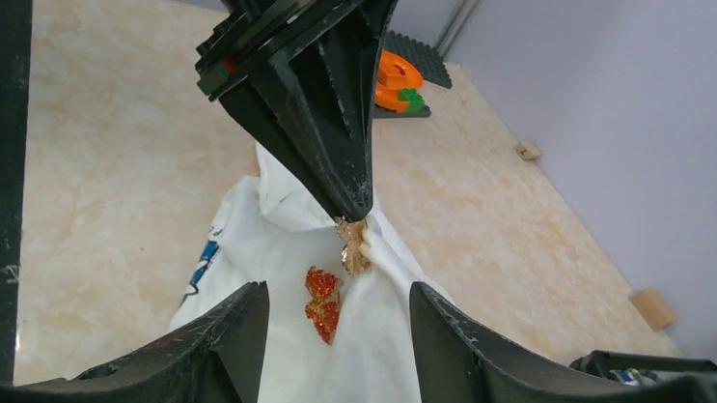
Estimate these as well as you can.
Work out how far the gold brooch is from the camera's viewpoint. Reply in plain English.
Along the camera's viewing axis, the gold brooch is 20.7 cm out.

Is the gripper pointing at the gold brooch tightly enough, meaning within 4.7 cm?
Yes.

